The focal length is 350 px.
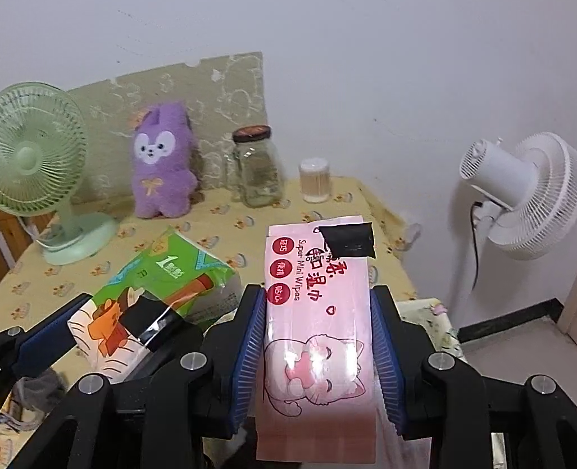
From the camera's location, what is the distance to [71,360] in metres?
0.351

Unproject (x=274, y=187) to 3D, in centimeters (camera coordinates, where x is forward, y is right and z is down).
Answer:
(64.3, -2.7, -8.7)

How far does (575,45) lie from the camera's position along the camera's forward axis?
23.03 inches

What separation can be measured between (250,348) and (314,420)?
3.4 centimetres

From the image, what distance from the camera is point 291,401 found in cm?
10.4

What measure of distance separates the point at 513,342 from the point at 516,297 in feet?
0.692

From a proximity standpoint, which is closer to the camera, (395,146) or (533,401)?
(533,401)

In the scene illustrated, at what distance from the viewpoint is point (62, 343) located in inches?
4.96

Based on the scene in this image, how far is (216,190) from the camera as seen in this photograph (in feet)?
2.450

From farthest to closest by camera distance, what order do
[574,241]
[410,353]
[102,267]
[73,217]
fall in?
[574,241] → [73,217] → [102,267] → [410,353]

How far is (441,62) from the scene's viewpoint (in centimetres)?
63.3

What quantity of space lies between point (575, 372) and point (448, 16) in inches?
50.16

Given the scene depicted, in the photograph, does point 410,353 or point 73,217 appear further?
point 73,217

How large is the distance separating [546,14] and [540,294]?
977 millimetres

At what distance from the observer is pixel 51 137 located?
1.402 ft

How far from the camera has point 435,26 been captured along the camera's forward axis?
0.591 metres

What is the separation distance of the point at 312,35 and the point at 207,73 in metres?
0.225

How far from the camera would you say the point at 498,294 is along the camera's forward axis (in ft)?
3.309

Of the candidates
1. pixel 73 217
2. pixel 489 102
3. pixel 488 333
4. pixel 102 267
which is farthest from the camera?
pixel 488 333

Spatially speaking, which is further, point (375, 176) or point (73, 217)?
point (375, 176)

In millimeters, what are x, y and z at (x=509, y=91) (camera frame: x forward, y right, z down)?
(665, 536, -342)

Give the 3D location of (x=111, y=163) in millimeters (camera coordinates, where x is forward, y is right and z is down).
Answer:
(710, -409, -155)

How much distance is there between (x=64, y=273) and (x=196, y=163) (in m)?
0.364
